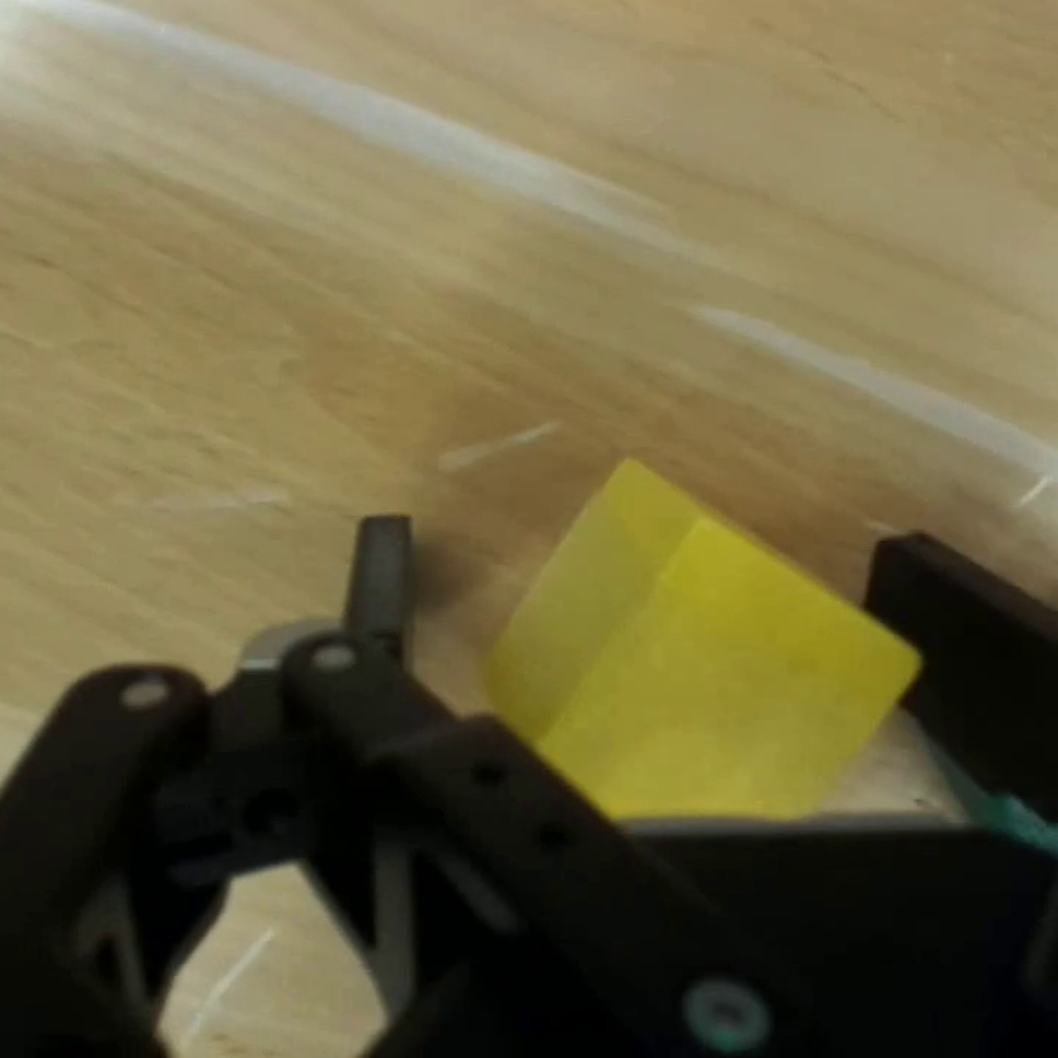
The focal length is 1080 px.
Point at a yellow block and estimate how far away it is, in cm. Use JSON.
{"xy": [695, 678], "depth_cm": 13.0}
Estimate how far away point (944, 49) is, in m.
0.149
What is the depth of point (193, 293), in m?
0.160
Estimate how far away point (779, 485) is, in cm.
16.1
